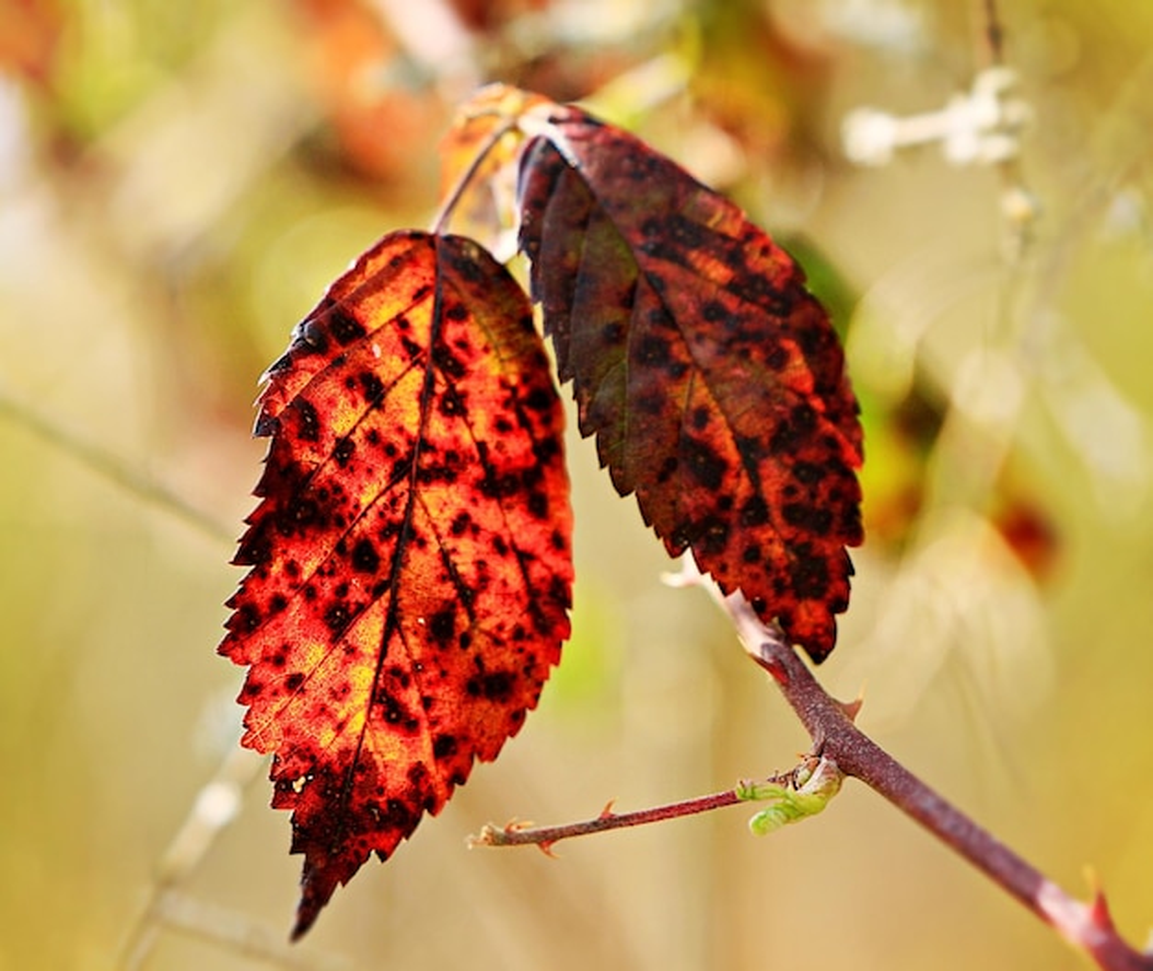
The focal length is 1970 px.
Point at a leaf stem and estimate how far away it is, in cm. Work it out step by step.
Position in the image: (470, 175)
Edges: (431, 231), (509, 118)
Size in pixels = √((509 - 431)² + (231 - 118)²) = 137 px
Actual size ≈ 1.2 cm
Depth = focal length · actual size / size in pixels = 1970 · 1.2 / 137 = 17.3 cm
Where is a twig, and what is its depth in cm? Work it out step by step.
Position in the image: (612, 820)
Edges: (468, 842), (792, 776)
Size in pixels = √((792 - 468)² + (842 - 776)²) = 331 px
Actual size ≈ 2.4 cm
Depth = focal length · actual size / size in pixels = 1970 · 2.4 / 331 = 14.3 cm
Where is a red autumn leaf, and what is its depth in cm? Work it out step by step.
Position in the image: (398, 548)
Edges: (299, 935), (448, 238)
Size in pixels = √((448 - 299)² + (935 - 238)²) = 713 px
Actual size ≈ 5.8 cm
Depth = focal length · actual size / size in pixels = 1970 · 5.8 / 713 = 16.0 cm
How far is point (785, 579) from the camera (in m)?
0.162
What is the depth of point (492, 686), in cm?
16.3
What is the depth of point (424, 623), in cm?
16.1
